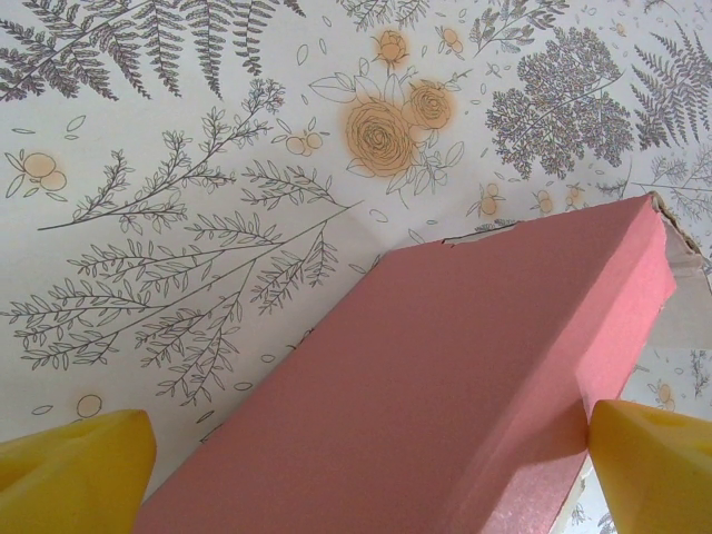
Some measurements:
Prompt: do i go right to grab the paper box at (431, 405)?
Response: yes

